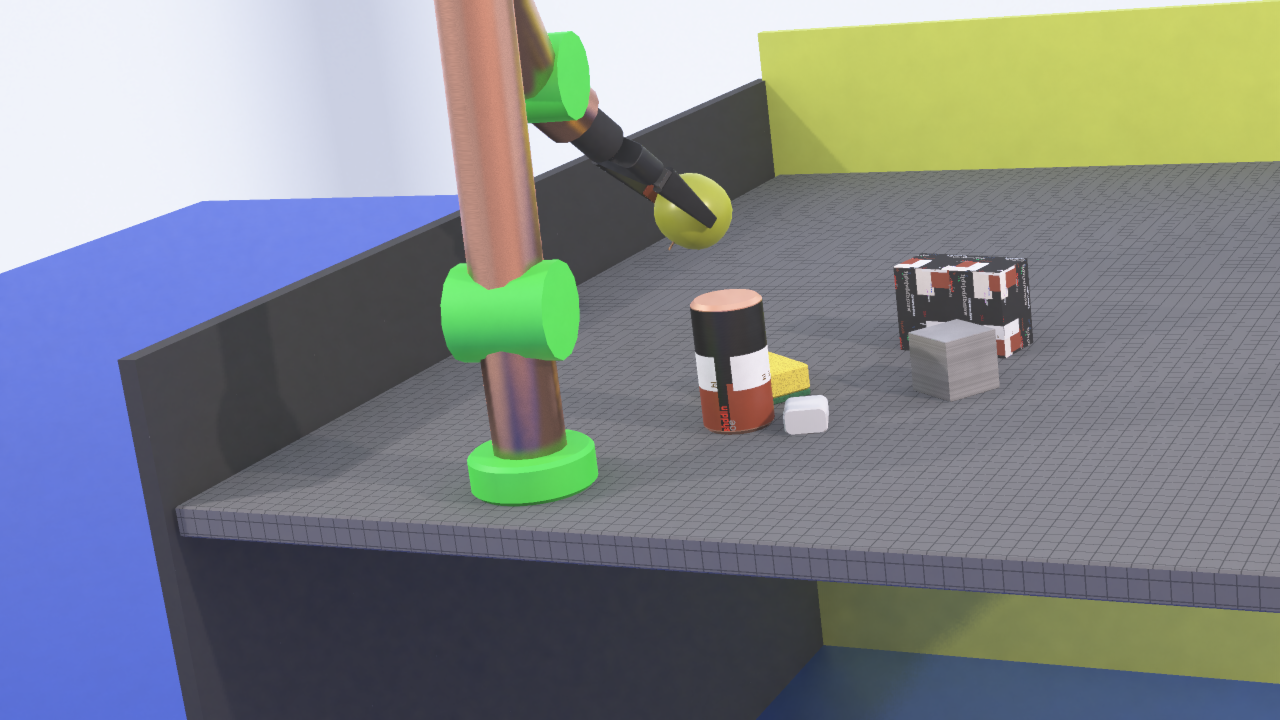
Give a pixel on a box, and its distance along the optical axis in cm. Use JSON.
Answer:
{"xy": [966, 296], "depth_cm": 202.3}

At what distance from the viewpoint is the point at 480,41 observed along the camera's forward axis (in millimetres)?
1689

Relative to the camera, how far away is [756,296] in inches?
73.68

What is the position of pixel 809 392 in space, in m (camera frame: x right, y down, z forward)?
(0.162, 0.031, 1.977)

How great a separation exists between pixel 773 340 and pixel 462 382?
1.082ft

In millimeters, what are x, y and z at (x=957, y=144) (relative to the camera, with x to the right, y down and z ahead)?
(451, -306, 2944)

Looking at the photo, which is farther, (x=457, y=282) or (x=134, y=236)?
(x=134, y=236)

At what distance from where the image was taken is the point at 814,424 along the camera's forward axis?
185.7 centimetres

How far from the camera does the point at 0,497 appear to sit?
4.588m

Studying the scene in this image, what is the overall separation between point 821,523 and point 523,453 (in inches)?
11.11

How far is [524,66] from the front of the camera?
6.227 feet

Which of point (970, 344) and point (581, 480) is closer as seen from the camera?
point (581, 480)

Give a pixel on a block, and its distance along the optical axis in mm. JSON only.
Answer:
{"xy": [954, 360], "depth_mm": 1896}

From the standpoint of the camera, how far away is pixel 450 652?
90.80 inches

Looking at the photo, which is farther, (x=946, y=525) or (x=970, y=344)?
(x=970, y=344)

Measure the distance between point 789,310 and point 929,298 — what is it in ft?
0.901

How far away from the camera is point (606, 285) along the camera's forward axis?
2520mm

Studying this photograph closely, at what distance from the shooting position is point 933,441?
180.0 centimetres

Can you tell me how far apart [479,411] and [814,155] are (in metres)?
1.129
